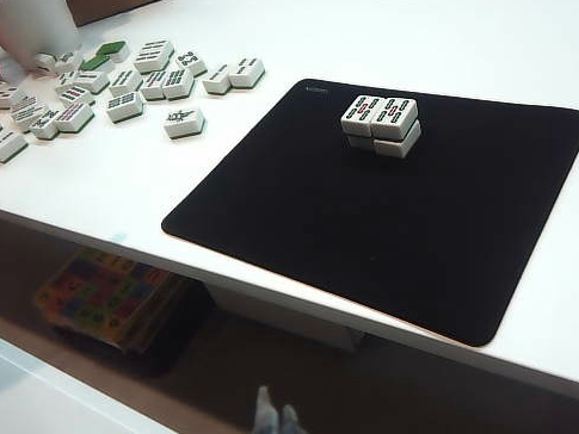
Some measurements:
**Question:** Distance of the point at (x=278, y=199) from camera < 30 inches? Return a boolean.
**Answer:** True

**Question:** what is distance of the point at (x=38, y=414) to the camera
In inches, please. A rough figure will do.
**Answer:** The point at (x=38, y=414) appears at a camera distance of 19 inches.

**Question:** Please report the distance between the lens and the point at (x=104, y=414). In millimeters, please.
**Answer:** Relative to the camera, the point at (x=104, y=414) sits at a depth of 455 millimeters.

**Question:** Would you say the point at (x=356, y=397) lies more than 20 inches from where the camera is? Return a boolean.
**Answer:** True

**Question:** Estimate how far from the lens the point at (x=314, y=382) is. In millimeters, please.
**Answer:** The depth of the point at (x=314, y=382) is 1285 millimeters.

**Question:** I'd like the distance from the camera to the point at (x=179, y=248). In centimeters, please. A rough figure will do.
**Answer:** In this image, the depth of the point at (x=179, y=248) is roughly 56 centimeters.

